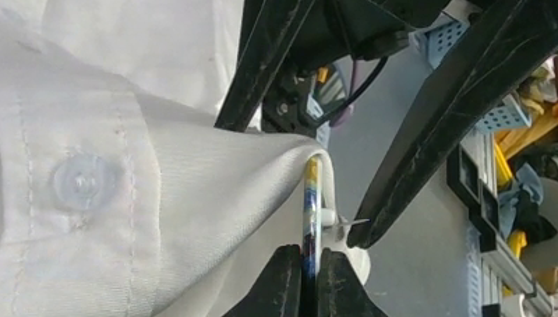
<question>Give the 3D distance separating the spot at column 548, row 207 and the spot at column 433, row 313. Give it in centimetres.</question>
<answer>107.1 centimetres</answer>
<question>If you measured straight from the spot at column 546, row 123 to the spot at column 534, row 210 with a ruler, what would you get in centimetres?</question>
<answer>51.1 centimetres</answer>
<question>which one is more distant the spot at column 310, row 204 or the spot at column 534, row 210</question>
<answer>the spot at column 534, row 210</answer>
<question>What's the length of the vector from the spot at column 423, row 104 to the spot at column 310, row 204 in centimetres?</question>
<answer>5.0 centimetres</answer>
